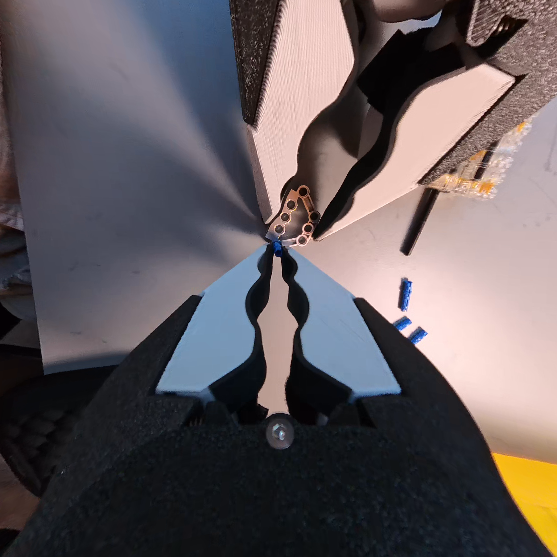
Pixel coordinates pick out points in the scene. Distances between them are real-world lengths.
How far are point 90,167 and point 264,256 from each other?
0.361 ft

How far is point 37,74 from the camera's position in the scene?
0.119m

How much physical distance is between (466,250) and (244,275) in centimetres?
16.5

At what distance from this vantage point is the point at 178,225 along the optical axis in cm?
15.3

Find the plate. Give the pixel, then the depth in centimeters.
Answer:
(296, 216), 15.4 centimeters

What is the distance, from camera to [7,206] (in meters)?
0.150

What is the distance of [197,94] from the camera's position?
12.8 cm

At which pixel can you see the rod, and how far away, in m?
[419, 218], 0.164 m

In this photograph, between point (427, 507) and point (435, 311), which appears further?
point (435, 311)

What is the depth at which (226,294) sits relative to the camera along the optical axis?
0.097 m

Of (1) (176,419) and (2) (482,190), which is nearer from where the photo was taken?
(1) (176,419)

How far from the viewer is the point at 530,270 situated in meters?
0.186

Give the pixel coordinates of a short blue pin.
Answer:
[276,246]

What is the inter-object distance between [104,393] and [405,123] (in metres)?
0.121

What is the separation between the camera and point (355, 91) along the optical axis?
0.440ft

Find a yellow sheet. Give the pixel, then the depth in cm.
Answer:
(541, 503), 21.2 cm

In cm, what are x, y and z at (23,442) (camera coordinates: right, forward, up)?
(-18.1, 18.0, -11.6)

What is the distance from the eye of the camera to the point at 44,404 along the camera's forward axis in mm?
171

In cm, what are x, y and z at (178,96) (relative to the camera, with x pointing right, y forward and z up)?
(-5.2, 12.8, 9.5)

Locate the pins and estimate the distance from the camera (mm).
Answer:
(406, 293), 179 mm

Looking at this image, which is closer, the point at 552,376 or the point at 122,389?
the point at 122,389

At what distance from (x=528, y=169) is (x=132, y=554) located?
0.246m
